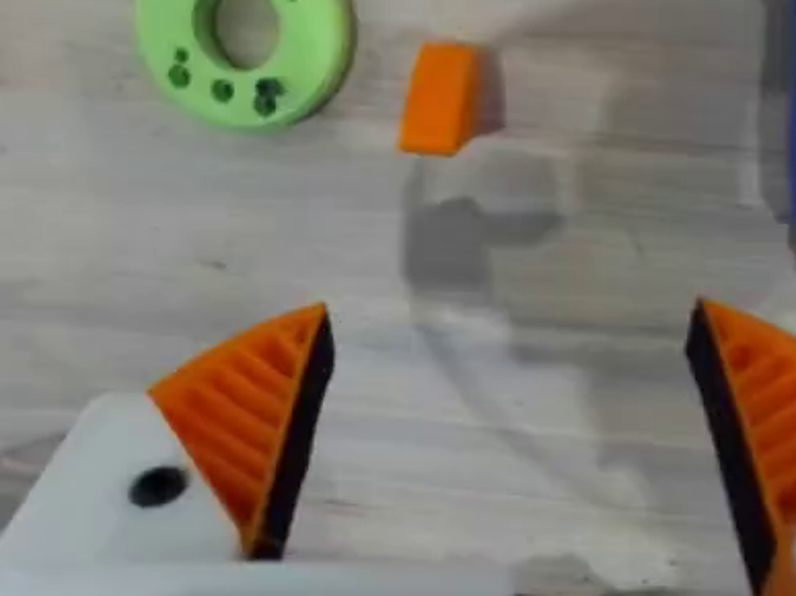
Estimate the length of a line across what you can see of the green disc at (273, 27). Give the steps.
True size ≈ 9.0 cm
Edge pixels: (136, 27), (350, 27)
Size in pixels = 350 - 136 = 214 px
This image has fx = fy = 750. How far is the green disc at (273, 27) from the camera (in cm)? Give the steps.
Depth = focal length · true size / size in pixels = 750 · 9.0 / 214 = 31.5 cm
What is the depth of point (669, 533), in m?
0.387
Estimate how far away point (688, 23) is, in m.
0.323
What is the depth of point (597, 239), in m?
0.349
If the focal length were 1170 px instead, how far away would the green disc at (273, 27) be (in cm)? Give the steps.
Depth = focal length · true size / size in pixels = 1170 · 9.0 / 214 = 49.2 cm
